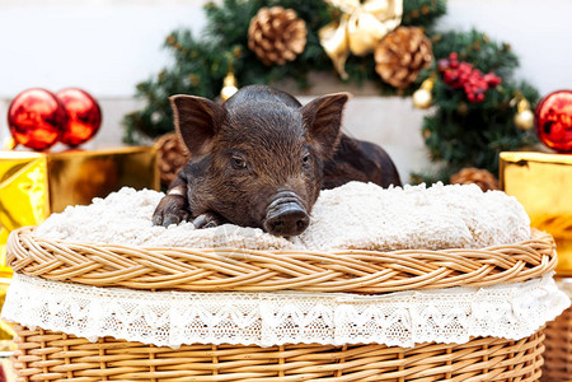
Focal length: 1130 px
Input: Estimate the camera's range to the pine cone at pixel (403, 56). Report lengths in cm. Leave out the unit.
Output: 141.2
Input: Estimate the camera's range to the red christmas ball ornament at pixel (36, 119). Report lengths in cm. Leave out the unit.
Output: 111.2
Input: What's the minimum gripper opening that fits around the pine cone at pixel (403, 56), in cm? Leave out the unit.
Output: 6.2
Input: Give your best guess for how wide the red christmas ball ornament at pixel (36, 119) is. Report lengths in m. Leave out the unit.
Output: 0.060
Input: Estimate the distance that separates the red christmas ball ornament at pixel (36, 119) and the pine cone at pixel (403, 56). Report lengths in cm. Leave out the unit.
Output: 50.5
